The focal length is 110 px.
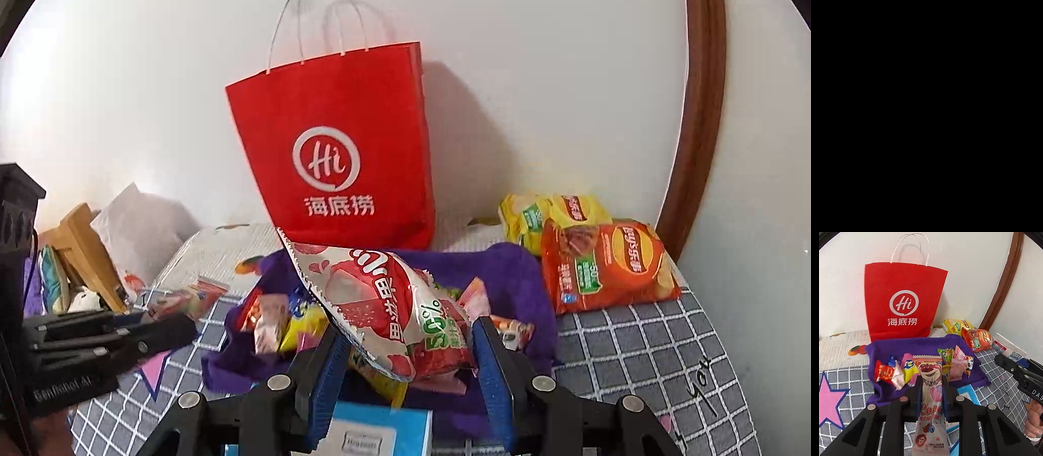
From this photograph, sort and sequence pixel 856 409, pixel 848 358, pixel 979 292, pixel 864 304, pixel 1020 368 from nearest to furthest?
pixel 1020 368 < pixel 856 409 < pixel 848 358 < pixel 864 304 < pixel 979 292

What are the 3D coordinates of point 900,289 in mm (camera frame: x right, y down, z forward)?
(-79, -145, 244)

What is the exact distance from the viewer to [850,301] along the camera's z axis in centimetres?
28.6

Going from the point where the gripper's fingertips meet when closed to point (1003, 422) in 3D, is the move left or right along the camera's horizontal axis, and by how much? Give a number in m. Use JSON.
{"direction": "right", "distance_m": 0.048}

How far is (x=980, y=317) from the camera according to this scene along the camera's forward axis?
650 mm

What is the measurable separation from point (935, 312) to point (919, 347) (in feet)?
0.426

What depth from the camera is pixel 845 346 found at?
0.298 meters

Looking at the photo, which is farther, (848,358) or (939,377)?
(848,358)

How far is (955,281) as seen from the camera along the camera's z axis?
41.0 centimetres

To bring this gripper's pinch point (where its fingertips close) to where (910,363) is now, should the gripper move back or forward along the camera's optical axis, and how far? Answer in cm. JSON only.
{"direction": "forward", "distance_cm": 12.5}

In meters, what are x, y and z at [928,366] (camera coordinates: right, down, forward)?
(-0.002, 0.025, 0.119)

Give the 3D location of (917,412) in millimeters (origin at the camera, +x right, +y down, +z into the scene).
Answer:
(-10, 50, 65)

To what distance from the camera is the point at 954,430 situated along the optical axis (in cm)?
19.0

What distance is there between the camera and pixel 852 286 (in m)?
0.255

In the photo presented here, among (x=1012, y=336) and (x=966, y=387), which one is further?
(x=1012, y=336)

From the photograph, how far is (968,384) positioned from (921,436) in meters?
0.280

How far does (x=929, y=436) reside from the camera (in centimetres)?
6.2

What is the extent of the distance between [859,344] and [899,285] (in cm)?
25.4

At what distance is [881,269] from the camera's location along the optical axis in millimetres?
187

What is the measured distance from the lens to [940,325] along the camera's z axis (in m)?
0.537

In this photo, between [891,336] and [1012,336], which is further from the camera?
[1012,336]

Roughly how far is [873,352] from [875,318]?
0.102 meters

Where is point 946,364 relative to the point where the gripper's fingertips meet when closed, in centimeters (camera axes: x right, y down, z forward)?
(4.7, 1.6, 18.1)

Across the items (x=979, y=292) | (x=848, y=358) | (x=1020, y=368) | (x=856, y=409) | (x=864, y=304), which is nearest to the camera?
(x=1020, y=368)

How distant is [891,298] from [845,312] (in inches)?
9.17

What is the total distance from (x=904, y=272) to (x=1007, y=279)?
62.4 cm

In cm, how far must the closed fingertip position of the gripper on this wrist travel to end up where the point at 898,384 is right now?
12.2
